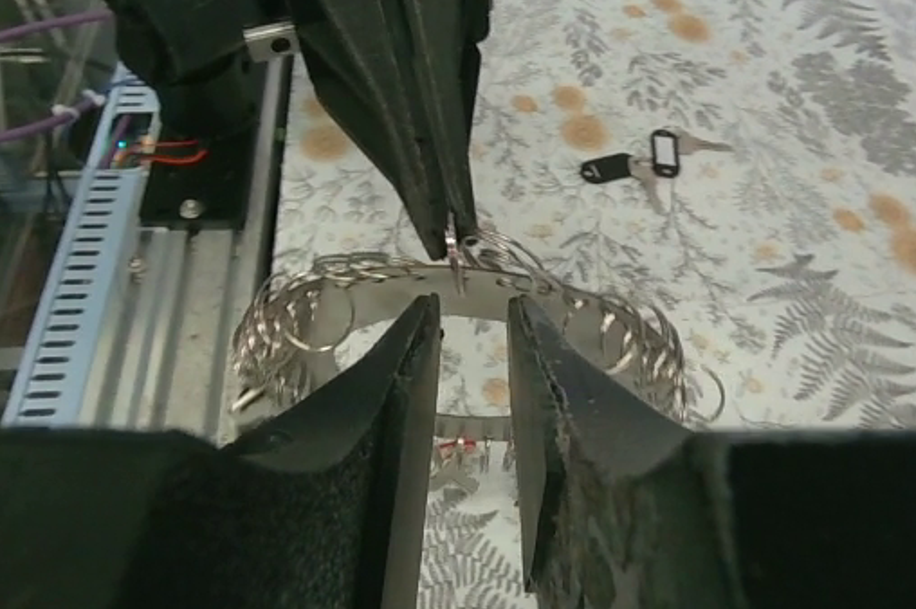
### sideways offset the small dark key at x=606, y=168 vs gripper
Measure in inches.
right: 3.8 inches

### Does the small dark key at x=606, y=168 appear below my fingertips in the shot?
no

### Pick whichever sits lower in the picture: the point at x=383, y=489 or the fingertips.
the point at x=383, y=489

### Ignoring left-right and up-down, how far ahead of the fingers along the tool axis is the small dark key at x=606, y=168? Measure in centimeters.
about 29.5 centimeters

